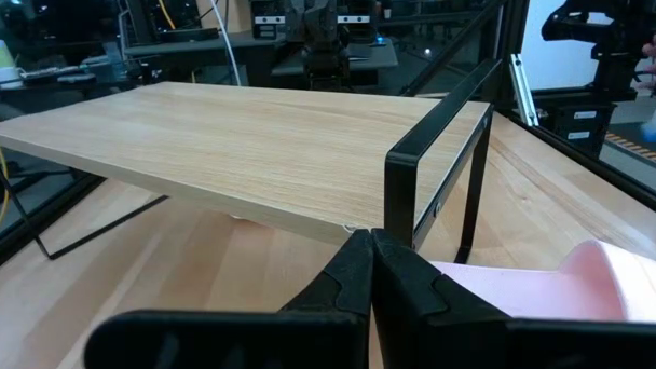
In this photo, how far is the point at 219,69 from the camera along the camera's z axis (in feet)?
3.39

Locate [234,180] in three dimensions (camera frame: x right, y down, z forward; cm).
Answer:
(-5.0, -0.2, 18.9)

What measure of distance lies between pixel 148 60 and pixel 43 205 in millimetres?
730

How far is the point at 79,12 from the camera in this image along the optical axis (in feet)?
7.60

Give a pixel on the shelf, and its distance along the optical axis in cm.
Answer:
[235, 149], 22.9 cm

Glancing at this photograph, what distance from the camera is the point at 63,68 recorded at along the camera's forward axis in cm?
213.4

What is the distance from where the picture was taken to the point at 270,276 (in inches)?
13.05

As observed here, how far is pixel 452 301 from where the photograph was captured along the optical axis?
0.204 feet

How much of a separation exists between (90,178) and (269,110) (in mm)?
390

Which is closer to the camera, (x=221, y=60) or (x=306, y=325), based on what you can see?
(x=306, y=325)

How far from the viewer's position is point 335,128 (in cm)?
25.4

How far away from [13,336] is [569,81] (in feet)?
3.20

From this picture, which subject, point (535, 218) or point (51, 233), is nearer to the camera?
point (535, 218)

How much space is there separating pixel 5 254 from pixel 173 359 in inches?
19.48

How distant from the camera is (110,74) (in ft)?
6.48

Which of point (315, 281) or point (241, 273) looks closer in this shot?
point (315, 281)

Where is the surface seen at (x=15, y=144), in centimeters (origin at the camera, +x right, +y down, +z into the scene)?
(-25.4, -3.3, 28.6)

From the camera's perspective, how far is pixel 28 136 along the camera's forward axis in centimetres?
29.7
